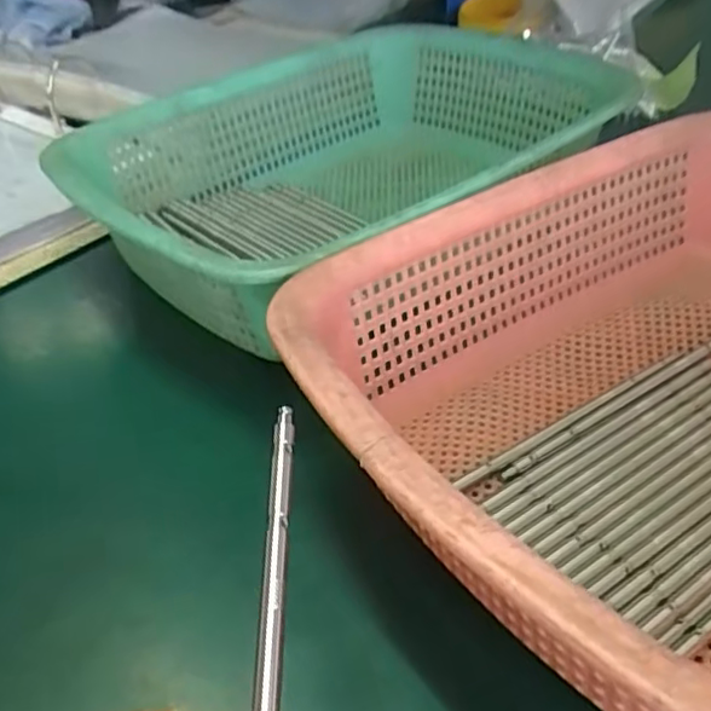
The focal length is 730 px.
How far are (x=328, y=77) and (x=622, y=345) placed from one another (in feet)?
0.935

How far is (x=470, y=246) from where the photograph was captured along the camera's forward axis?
1.043 ft

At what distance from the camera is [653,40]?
887 mm

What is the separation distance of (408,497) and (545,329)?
195mm

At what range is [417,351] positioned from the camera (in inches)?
12.78

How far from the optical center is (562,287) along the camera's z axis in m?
0.359

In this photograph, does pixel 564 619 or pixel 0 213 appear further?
pixel 0 213

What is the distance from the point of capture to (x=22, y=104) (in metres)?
0.601

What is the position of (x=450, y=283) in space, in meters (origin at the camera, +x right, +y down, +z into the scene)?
(0.042, -0.031, 0.320)

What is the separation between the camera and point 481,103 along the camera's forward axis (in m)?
0.499

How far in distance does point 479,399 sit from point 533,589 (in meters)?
0.159

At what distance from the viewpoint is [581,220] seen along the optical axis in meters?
0.349

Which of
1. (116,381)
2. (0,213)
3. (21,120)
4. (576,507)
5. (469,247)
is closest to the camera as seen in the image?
(576,507)

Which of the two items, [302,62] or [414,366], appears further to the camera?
[302,62]

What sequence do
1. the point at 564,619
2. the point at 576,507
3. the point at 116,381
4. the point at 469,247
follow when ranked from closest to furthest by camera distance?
1. the point at 564,619
2. the point at 576,507
3. the point at 469,247
4. the point at 116,381

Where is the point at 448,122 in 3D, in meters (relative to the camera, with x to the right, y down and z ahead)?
(0.067, -0.168, 0.530)

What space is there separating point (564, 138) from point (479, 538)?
0.810ft

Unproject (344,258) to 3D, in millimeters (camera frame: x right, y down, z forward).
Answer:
(-5, -39, 291)

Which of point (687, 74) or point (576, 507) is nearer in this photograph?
point (576, 507)

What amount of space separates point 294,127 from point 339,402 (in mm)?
333

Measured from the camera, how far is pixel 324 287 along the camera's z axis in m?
0.279

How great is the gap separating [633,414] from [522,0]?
50.8 centimetres

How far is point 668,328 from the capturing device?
0.351m
